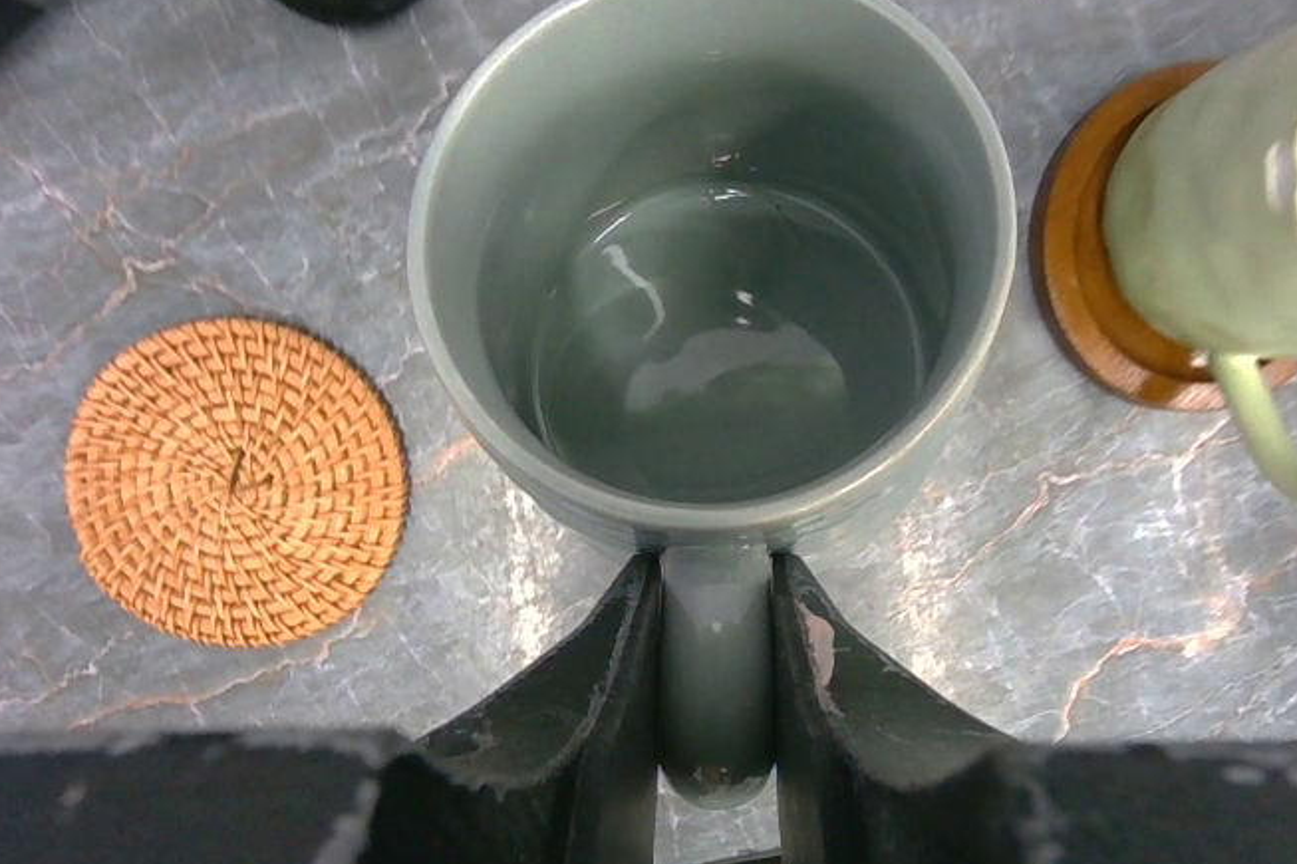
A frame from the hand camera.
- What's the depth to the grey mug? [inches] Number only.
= 6.6
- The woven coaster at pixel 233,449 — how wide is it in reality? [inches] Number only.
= 3.8
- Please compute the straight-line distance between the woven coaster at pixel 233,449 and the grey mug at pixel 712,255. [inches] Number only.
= 6.7
